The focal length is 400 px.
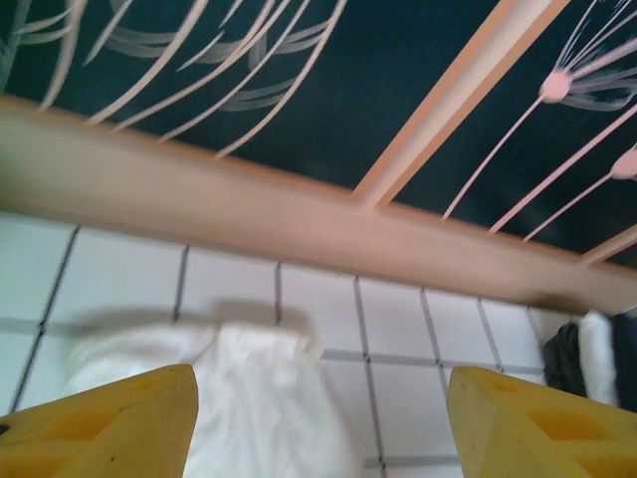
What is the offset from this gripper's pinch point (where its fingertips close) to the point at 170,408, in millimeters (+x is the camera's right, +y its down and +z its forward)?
(-31, -1, -15)

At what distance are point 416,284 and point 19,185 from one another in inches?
17.30

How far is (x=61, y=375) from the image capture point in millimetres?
295

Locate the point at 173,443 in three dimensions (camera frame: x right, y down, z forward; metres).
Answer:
(-0.029, 0.042, 0.080)

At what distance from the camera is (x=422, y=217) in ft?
1.368

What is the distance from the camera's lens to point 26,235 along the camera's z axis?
339 mm

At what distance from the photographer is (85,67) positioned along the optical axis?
0.859ft

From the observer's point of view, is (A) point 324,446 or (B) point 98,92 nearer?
(B) point 98,92

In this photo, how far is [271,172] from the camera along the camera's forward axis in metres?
0.351

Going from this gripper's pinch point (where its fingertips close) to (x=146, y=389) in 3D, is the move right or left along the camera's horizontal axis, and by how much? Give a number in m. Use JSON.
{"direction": "left", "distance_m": 0.035}

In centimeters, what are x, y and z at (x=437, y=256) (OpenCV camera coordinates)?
(14.6, 1.8, 47.6)

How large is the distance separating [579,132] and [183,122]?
335 millimetres

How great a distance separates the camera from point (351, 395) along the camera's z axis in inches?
15.28

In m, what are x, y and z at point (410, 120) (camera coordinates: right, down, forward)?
(0.076, -0.097, 0.317)

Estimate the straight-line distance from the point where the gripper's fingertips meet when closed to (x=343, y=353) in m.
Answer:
0.330

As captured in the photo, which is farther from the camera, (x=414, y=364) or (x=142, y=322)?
(x=414, y=364)

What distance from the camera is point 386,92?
0.294m

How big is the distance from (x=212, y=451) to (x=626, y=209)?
0.496m

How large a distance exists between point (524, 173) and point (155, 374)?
39.0 centimetres

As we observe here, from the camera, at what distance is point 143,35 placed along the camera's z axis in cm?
24.7

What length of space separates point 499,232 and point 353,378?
0.238 meters

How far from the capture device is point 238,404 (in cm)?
33.8

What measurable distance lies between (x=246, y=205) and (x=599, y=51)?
304mm

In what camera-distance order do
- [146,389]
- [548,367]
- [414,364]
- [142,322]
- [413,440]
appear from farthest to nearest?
[548,367]
[414,364]
[413,440]
[142,322]
[146,389]

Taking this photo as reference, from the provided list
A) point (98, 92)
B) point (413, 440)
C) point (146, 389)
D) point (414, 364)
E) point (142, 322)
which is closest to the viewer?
point (146, 389)

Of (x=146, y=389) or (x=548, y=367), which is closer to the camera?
(x=146, y=389)

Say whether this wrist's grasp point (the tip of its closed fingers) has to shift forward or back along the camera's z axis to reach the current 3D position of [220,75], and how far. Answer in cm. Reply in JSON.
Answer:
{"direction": "forward", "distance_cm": 18.0}
